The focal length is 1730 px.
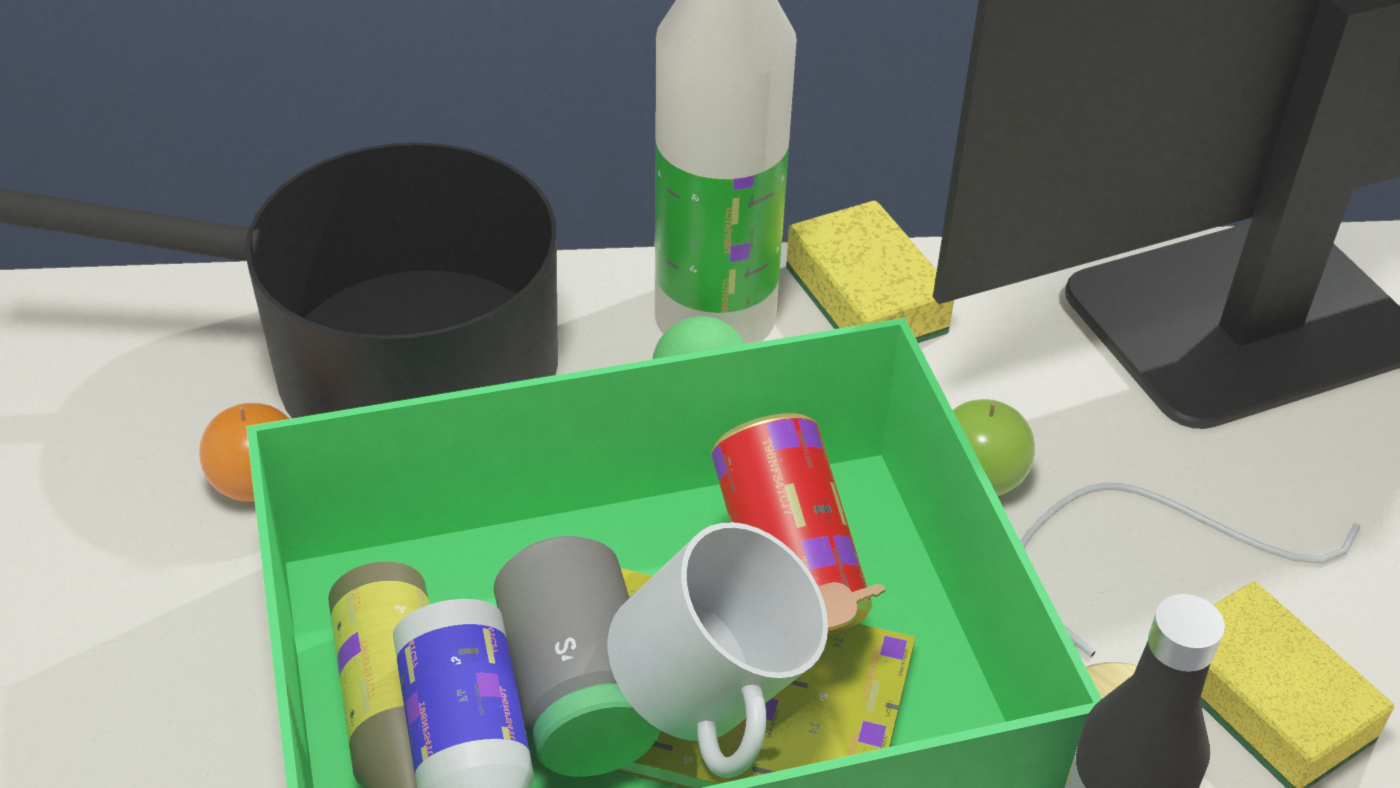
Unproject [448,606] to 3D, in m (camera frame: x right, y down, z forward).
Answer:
(-0.132, 0.111, 0.908)

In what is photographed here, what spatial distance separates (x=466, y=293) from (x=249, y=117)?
0.383 m

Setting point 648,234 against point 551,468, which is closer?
point 551,468

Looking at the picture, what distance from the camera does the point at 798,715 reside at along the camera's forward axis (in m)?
0.984

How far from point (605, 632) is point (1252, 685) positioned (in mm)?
369

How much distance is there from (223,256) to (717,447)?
0.358m

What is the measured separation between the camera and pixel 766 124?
109.1cm

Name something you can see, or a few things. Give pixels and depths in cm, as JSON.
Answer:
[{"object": "sponge", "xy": [1288, 692], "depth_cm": 98.0}]

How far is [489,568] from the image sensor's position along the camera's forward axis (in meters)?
1.073

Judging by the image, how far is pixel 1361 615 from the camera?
1.066 metres

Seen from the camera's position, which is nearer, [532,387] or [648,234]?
[532,387]

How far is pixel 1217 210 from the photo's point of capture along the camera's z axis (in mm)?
1153

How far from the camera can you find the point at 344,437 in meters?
1.012

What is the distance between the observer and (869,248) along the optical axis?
48.97 inches

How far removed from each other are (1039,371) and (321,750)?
0.555 m

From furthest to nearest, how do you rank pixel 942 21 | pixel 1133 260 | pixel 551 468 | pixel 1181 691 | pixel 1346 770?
pixel 942 21, pixel 1133 260, pixel 551 468, pixel 1346 770, pixel 1181 691

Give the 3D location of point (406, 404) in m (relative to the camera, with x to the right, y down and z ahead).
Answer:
(-0.171, 0.006, 1.008)

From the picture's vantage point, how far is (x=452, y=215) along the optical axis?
4.048ft
